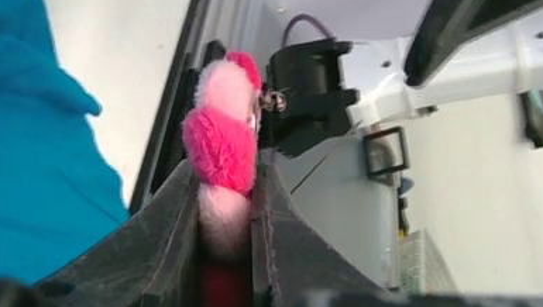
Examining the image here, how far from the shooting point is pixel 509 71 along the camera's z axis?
479mm

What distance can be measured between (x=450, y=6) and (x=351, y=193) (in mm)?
804

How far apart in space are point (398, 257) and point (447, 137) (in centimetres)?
187.9

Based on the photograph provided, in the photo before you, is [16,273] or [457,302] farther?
[16,273]

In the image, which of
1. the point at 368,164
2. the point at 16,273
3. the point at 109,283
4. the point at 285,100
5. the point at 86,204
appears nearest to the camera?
the point at 109,283

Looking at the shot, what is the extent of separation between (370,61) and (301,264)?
1.437 feet

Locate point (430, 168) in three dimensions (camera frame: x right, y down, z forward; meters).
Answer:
(0.721, 0.062, 2.804)

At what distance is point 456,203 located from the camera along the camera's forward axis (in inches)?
106.59

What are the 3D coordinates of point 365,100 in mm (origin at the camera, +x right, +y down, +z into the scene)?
(77, -44, 498)

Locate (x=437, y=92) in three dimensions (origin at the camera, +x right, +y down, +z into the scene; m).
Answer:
(0.136, -0.051, 0.500)

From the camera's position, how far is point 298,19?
0.82 meters

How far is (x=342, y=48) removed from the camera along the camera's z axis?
20.22 inches

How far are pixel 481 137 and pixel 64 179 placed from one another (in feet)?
8.44

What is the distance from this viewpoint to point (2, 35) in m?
0.37

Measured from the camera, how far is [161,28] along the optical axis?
55.9 centimetres

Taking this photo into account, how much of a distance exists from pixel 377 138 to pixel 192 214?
942 mm

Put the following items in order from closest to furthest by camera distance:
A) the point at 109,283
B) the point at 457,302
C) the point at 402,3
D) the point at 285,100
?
the point at 457,302 < the point at 109,283 < the point at 285,100 < the point at 402,3

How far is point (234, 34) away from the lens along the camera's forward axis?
0.69 m

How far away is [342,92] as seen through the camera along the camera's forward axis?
1.629ft

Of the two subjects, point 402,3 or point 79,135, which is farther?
point 402,3

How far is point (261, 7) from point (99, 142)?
38.0 cm

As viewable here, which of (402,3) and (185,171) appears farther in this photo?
(402,3)

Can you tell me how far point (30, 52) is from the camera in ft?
1.24
